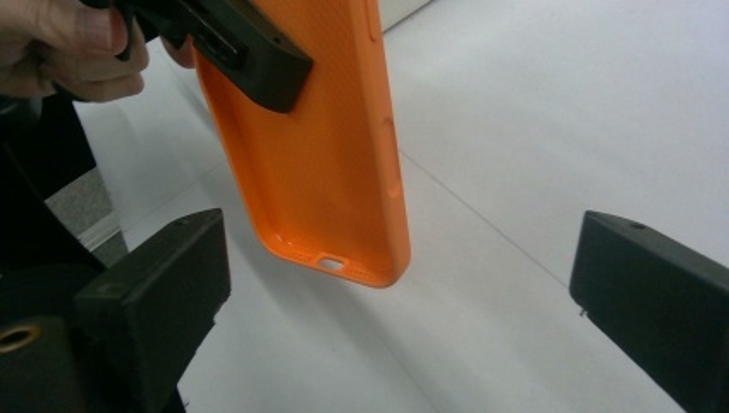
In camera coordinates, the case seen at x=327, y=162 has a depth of 13.8 centimeters.
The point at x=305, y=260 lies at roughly 17.6 centimeters from the camera.
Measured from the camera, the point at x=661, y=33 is 27.0 centimeters away.
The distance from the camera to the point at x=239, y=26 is 11.4 centimeters.
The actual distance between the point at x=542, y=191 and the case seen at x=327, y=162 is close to 15.1 centimeters.
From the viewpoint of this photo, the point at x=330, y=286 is 22.7 centimeters away.
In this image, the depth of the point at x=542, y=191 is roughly 22.7 centimeters.
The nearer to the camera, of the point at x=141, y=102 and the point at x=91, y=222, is the point at x=141, y=102.
